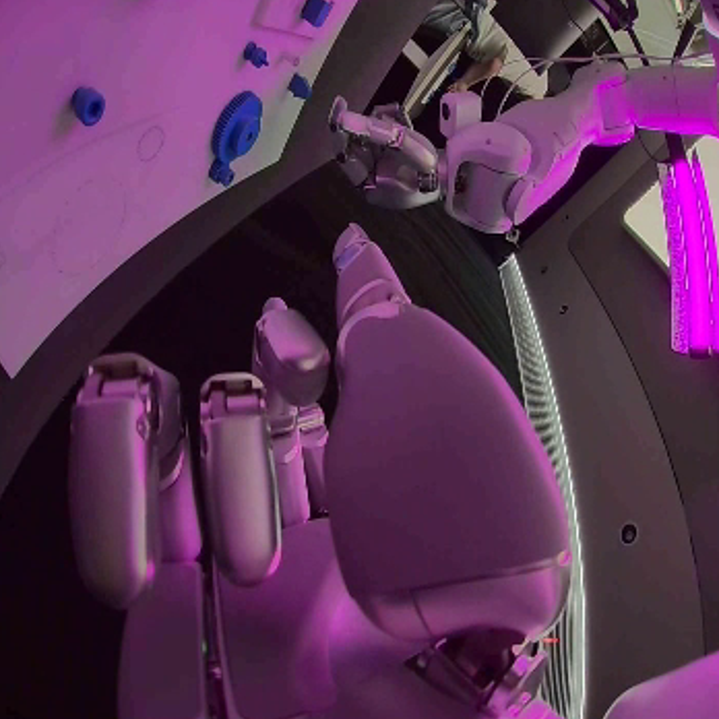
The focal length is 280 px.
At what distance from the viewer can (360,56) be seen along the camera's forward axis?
1.161ft

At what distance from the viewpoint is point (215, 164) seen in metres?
0.227

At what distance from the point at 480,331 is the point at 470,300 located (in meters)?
0.188

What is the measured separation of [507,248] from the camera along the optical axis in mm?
2486

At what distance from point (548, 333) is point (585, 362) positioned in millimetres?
386

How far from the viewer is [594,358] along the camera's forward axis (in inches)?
53.61

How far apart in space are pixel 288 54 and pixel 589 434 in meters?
1.757

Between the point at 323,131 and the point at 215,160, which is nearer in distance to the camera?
the point at 215,160

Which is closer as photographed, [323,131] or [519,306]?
[323,131]

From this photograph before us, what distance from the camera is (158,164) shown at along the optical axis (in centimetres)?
15.8

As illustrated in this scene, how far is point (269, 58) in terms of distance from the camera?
19.1 cm

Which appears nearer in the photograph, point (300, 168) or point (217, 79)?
point (217, 79)

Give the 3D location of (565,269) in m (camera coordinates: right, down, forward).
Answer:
(1.642, -0.564, 1.830)

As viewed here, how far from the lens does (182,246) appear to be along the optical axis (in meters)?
0.280

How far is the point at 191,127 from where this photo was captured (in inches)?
6.55

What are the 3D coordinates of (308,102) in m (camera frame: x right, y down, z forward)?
(-0.072, -0.296, 0.332)

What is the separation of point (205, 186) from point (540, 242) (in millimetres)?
2767

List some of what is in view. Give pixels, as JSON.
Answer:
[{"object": "board", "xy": [52, 168]}]
